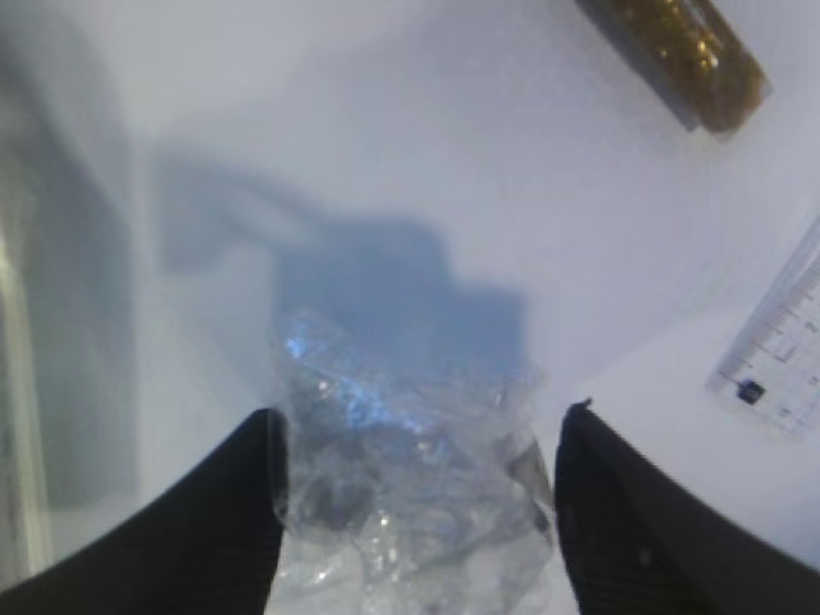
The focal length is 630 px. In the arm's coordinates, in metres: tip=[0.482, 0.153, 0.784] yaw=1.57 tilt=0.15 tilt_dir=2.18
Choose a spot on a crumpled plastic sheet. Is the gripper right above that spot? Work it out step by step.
Crumpled plastic sheet: at (410, 501)
Where the gripper would land: (420, 445)
Offset right in the image ≈ -0.003 m
Offset up in the image ≈ -0.009 m
Image right, in the arm's axes = (cos(yaw), sin(yaw)) = (cos(1.57), sin(1.57)) = (0.001, 1.000)
Image up, in the arm's axes = (-sin(yaw), cos(yaw)) = (-1.000, 0.001)
Move = offset right * image right + offset up * image up = -0.003 * (0.001, 1.000) + (-0.009) * (-1.000, 0.001) = (0.009, -0.003) m
New position = tip + move = (0.482, 0.153) + (0.009, -0.003) = (0.491, 0.150) m
Distance to move = sqrt(0.009^2 + (-0.003)^2) = 0.009 m
Lined up (within 0.02 m)? 0.009 < 0.02, so yes
